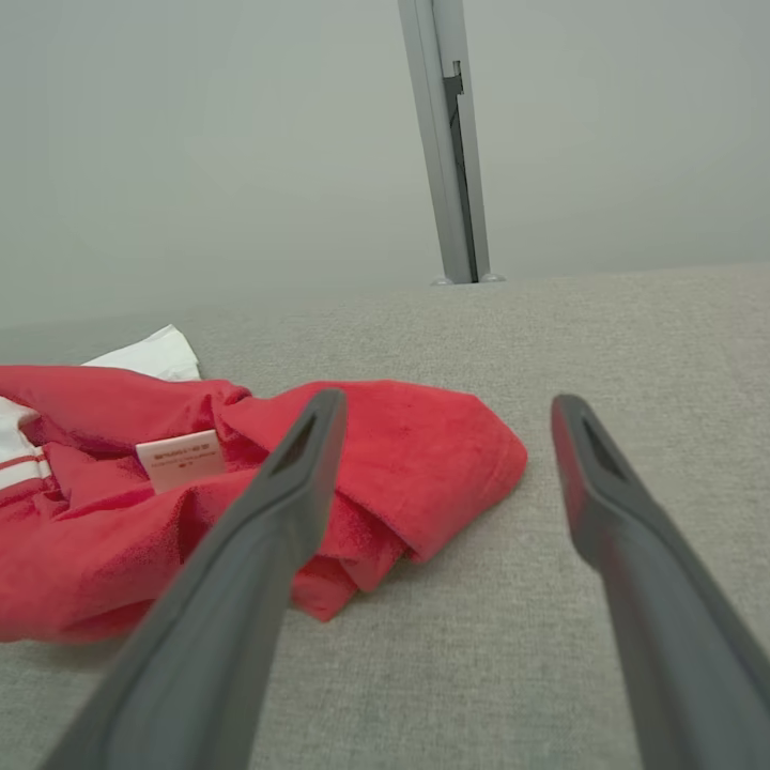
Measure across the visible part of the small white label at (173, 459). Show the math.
Physical size ≈ 2.6 cm
Edges: (145, 469), (219, 445)
Apparent size = √((219 - 145)² + (469 - 445)²) = 78 px
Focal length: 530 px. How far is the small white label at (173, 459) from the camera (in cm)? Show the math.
Distance from the camera = focal length × physical size / apparent size = 530 × 2.6 / 78 = 17.7 cm
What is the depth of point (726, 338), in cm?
29.3
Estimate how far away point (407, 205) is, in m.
0.673
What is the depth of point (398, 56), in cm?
58.0
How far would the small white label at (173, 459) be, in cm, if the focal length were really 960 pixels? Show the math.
Distance from the camera = focal length × physical size / apparent size = 960 × 2.6 / 78 = 32.0 cm
